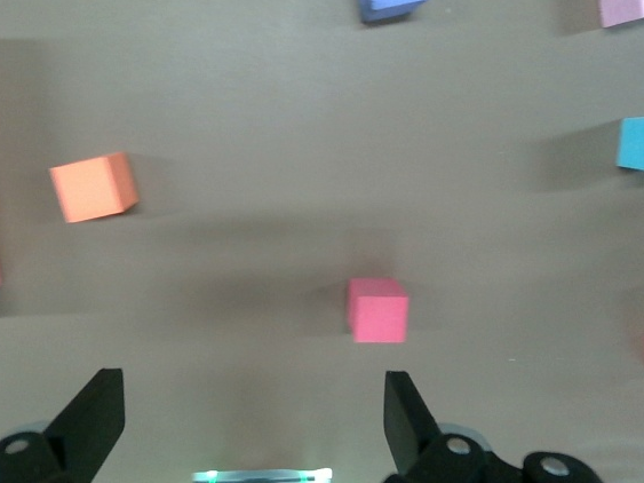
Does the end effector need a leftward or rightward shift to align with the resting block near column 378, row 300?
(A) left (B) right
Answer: B
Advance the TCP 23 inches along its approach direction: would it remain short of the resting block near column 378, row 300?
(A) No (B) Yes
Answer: A
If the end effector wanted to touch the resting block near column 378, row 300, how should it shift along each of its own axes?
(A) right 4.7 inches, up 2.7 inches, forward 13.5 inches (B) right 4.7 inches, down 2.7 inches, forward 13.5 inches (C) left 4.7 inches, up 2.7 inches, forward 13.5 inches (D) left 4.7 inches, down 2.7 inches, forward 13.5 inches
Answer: B
